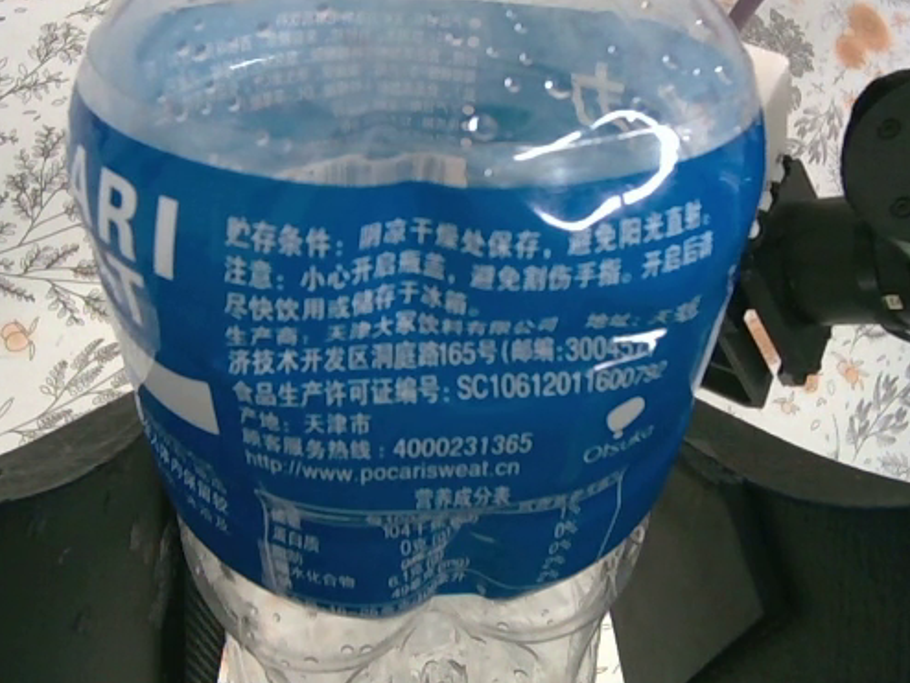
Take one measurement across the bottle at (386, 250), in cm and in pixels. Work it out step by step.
Actual span ≈ 5.6 cm
Opposite edges: (96, 250), (741, 250)
Span in the image = 741 - 96 = 645 px
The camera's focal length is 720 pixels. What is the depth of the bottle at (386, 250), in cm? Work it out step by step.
Distance from the camera = focal length × actual span / span in the image = 720 × 5.6 / 645 = 6.3 cm
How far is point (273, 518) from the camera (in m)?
0.064
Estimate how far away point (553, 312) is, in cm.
5.7
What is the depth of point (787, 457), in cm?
8.2
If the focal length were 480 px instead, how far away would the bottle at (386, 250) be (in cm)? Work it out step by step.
Distance from the camera = focal length × actual span / span in the image = 480 × 5.6 / 645 = 4.2 cm
